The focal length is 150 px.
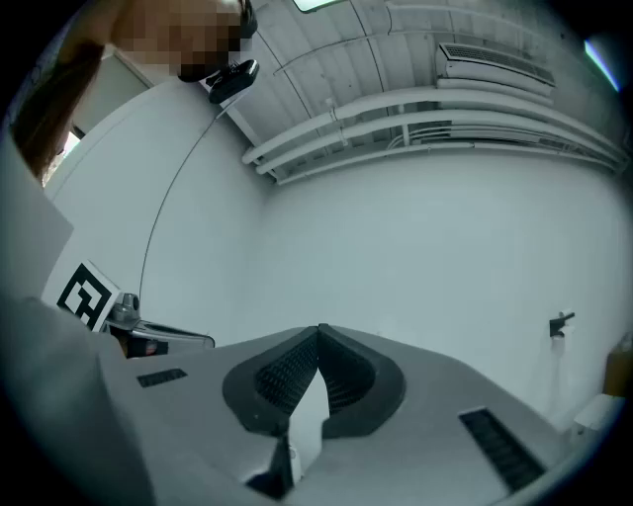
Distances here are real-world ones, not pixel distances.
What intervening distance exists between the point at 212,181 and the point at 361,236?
3.876 feet

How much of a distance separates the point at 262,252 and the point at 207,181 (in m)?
0.723

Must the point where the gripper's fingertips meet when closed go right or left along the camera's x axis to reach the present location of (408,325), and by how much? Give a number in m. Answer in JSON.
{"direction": "right", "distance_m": 0.440}

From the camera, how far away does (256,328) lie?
94.5 cm

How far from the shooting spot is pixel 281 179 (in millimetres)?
1456

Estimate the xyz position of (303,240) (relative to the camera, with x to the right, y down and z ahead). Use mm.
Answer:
(-105, -82, 1085)

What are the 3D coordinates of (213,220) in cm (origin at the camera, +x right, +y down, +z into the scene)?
(-77.5, -23.1, 96.6)

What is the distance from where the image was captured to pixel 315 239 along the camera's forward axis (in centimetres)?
104.3

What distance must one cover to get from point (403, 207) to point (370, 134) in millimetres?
922

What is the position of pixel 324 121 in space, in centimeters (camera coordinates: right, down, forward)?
(5.3, -93.7, 86.5)

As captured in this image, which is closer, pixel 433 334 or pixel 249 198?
pixel 433 334

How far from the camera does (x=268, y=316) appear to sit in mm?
947

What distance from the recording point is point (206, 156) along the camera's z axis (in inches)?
35.00

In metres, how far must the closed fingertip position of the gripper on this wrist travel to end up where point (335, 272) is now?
0.784

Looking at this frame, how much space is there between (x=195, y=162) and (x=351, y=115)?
3.831 ft

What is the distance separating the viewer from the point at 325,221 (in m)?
1.070

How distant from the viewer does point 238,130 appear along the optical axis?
3.809 feet

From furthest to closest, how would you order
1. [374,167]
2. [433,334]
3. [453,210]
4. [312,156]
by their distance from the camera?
[312,156], [374,167], [453,210], [433,334]

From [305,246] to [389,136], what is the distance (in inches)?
53.26

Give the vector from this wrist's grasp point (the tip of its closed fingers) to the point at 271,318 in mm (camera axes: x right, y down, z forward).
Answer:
(-302, 397, 824)

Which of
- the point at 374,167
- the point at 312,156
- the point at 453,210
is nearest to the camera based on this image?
the point at 453,210

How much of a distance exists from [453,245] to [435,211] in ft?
0.772

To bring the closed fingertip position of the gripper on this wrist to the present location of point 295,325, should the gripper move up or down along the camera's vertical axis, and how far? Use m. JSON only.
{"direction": "down", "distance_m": 0.394}

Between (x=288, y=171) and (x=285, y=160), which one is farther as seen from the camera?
(x=288, y=171)

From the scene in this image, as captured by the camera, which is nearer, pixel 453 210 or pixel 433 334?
pixel 433 334

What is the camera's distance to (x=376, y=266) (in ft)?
2.592

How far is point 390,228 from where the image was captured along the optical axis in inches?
33.02
